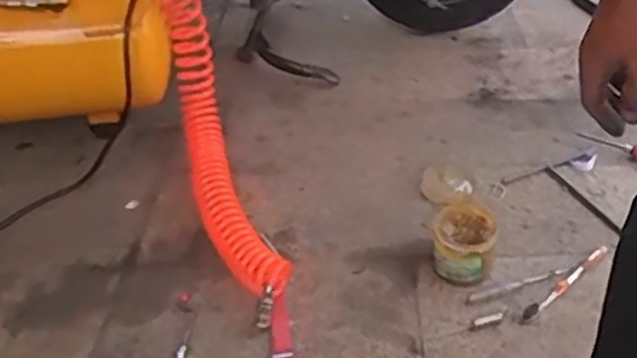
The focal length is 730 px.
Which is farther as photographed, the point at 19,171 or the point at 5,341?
the point at 19,171

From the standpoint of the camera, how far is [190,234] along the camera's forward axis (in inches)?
42.06

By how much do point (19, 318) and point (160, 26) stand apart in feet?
1.397

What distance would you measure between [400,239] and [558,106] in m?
0.430

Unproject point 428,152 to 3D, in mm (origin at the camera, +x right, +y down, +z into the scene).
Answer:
(181, -44, 1186)

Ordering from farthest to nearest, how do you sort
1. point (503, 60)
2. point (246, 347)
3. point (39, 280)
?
point (503, 60), point (39, 280), point (246, 347)

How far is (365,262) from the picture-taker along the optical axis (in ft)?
3.285

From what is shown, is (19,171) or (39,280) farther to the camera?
(19,171)

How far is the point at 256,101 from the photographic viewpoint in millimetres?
1312

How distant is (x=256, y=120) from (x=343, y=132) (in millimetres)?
155

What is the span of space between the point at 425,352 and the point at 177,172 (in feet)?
1.597

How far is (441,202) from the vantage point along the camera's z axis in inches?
43.38

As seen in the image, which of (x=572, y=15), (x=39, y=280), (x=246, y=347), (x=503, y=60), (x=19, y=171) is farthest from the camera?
(x=572, y=15)

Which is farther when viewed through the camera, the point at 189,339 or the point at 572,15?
the point at 572,15

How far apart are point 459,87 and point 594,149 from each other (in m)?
0.281

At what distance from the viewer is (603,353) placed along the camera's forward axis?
0.590 m

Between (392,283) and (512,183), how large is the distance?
0.279 m

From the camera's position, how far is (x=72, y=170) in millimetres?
1189

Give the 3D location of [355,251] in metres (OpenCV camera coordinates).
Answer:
(0.054, 0.098, 1.023)

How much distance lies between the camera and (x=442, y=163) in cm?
115.4

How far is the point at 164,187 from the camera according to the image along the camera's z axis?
1132 millimetres

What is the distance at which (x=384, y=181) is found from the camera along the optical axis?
1126 mm

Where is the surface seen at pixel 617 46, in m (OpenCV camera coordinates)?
(0.225, -0.099, 0.524)
